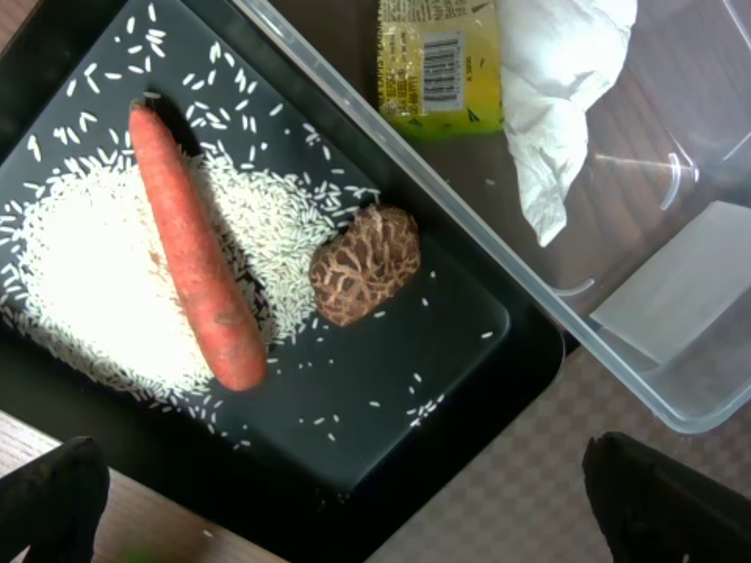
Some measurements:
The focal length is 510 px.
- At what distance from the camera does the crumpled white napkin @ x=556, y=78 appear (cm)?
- 22.5 cm
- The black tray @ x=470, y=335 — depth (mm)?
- 290 mm
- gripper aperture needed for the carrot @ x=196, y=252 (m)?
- 0.025 m
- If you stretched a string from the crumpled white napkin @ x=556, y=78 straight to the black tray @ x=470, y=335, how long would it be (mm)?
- 139 mm
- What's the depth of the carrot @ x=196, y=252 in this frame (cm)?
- 22.1 cm
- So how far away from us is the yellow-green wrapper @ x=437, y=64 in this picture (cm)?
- 20.9 cm
